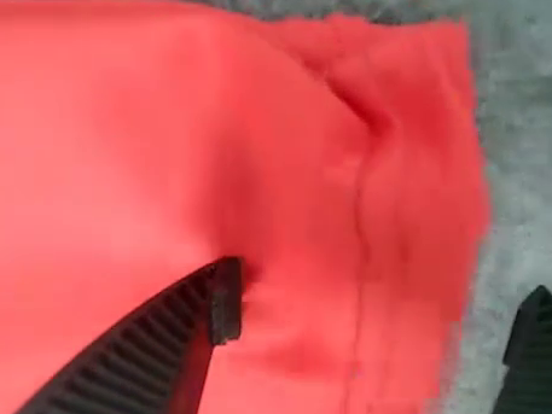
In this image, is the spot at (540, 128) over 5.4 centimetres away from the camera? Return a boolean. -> True
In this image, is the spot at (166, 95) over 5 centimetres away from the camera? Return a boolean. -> True
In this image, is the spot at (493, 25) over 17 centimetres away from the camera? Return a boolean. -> False
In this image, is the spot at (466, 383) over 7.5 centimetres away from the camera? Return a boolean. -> True
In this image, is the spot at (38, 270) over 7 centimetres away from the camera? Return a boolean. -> True
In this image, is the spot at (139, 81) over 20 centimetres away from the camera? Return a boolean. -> False
